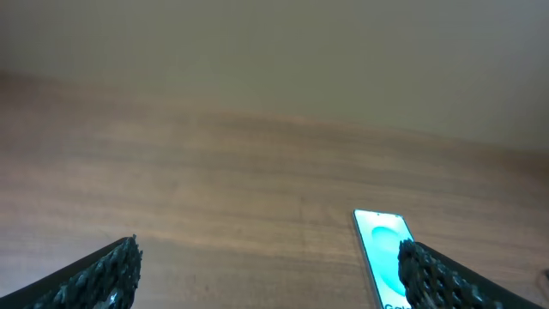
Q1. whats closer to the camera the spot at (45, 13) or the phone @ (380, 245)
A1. the phone @ (380, 245)

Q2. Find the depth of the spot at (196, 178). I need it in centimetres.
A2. approx. 37.1 centimetres

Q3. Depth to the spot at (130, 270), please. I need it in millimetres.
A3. approx. 90 millimetres

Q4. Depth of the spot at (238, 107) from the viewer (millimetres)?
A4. approx. 592 millimetres

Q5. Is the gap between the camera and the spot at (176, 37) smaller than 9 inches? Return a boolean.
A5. false

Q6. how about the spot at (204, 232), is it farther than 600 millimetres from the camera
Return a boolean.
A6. false

